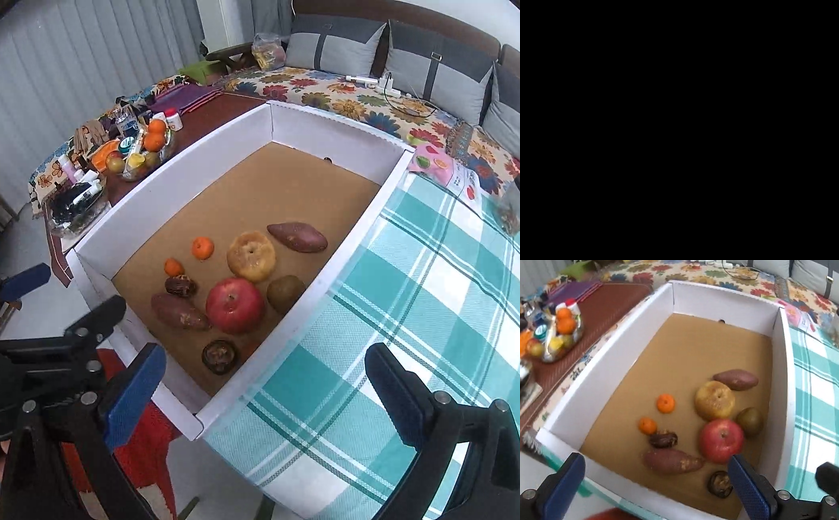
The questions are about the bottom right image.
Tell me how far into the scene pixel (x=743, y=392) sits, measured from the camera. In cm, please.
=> 35.2 centimetres
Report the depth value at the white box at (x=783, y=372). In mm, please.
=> 284 millimetres
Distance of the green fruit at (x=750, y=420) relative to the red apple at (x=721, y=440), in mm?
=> 66 millimetres
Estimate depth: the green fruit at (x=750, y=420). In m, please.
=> 0.279 metres
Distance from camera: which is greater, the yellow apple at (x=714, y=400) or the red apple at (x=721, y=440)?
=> the yellow apple
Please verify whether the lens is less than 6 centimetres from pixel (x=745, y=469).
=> no
